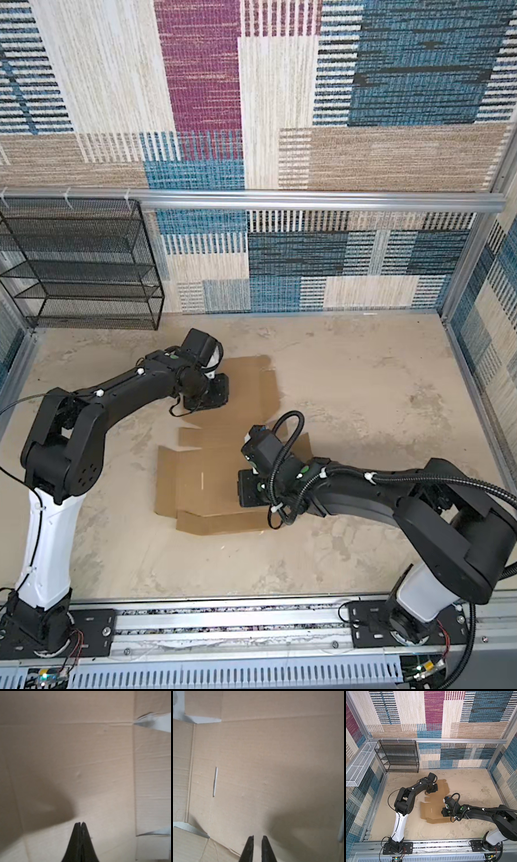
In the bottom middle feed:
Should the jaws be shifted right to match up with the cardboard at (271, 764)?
yes
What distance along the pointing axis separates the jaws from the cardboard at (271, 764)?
Roughly 4.5 cm ahead of the tips.
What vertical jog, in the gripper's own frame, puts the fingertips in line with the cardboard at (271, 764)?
Target offset 5.5 cm up.
